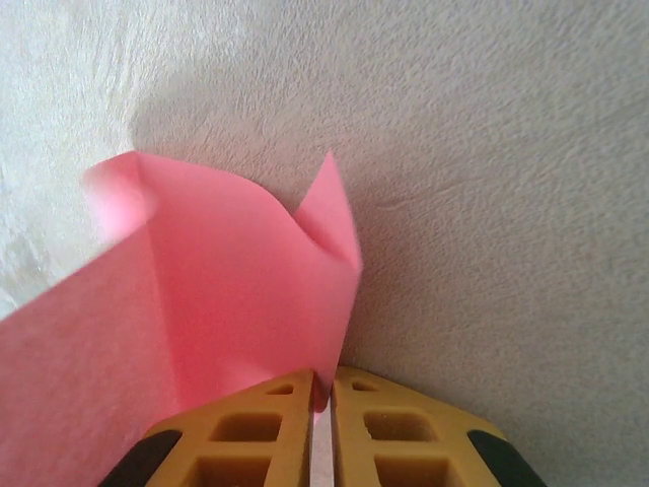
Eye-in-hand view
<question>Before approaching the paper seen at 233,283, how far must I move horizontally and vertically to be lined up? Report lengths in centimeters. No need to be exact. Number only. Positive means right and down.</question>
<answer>(-2, -2)</answer>
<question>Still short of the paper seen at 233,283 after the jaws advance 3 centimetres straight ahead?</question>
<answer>No.</answer>
